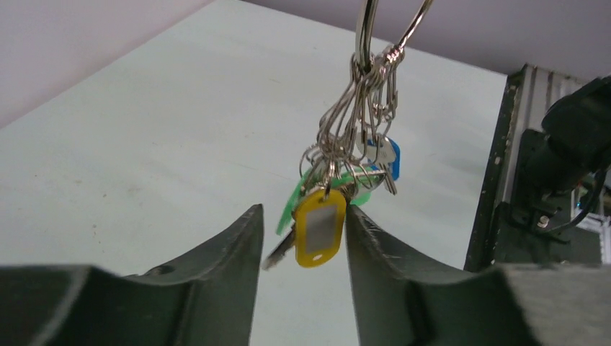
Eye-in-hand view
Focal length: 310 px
Question: What's the range from the camera to the yellow-headed key at x=320, y=226? Reply in plain English.
Answer: About 5 in.

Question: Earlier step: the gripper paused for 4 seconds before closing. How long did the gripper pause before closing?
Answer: The gripper paused for 4 seconds before closing.

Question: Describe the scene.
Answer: A bunch of metal rings with colored pieces, including yellow, green and blue ones, hangs above a plain white surface. Dark gripper fingers reach in from the bottom of the view. Dark mechanical equipment stands at the right side.

Question: Give me the depth of point x=23, y=46. Reply in plain English.
Answer: About 19 in from the camera.

Question: If I drew a straight line from point x=217, y=290 to point x=23, y=46, how long would it be? Reply in plain English.
Answer: I get 25 in.

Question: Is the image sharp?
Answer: No, the image is fairly soft and low in resolution, with the nearby gripper fingers blurred.

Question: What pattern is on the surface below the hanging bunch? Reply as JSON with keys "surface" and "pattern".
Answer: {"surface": "white tabletop", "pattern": "plain"}

Question: Which sits further from the lens, point x=142, y=218 or point x=306, y=21? Reply in plain English.
Answer: Point x=306, y=21 is deeper.

